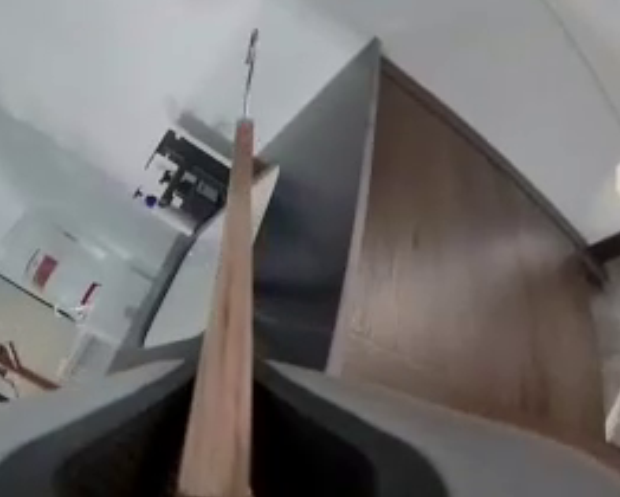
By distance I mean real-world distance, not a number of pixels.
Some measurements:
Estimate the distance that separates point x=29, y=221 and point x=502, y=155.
155.6 cm
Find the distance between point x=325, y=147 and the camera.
41.2 cm
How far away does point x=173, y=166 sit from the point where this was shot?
68.9 cm
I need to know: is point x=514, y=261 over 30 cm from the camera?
yes
